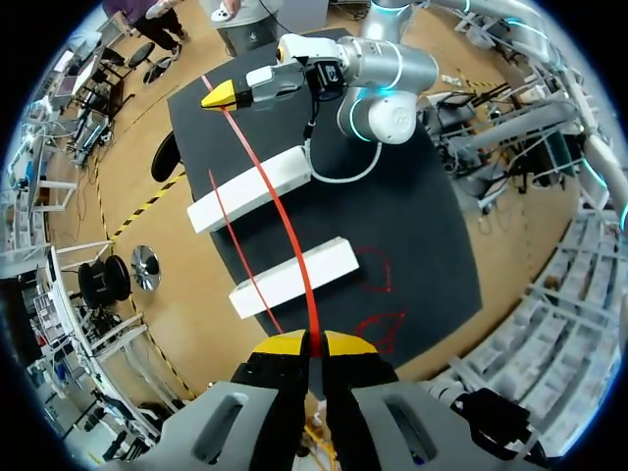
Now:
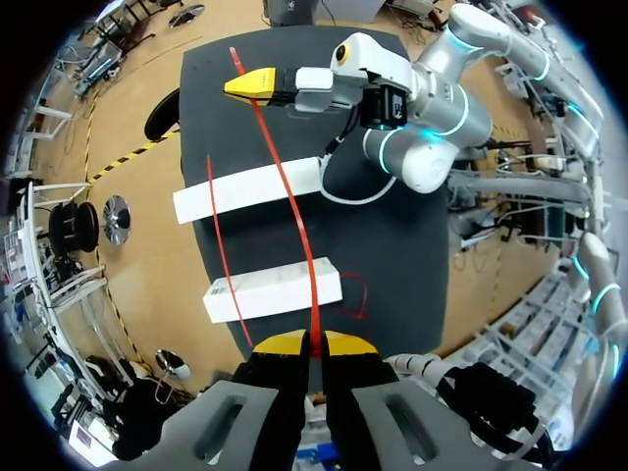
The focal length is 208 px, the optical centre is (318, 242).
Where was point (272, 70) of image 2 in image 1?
[229, 81]
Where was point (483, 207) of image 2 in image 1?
[489, 163]
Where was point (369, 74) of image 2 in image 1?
[299, 58]
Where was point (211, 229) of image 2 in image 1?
[227, 236]
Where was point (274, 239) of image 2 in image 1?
[286, 232]
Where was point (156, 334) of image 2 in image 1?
[203, 367]
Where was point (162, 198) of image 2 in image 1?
[184, 237]
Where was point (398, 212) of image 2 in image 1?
[395, 178]
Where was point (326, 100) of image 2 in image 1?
[274, 88]
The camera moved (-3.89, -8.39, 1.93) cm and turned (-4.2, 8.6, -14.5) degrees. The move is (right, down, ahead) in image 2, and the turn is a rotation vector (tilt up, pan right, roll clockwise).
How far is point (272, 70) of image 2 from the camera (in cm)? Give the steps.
Match in image 1: (229, 81)
Lens distortion: too large to triangulate
Estimated depth ≈ 13.1 cm
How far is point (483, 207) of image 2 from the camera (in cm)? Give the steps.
Match in image 1: (489, 163)
Lens distortion: too large to triangulate
Estimated depth ≈ 114.4 cm
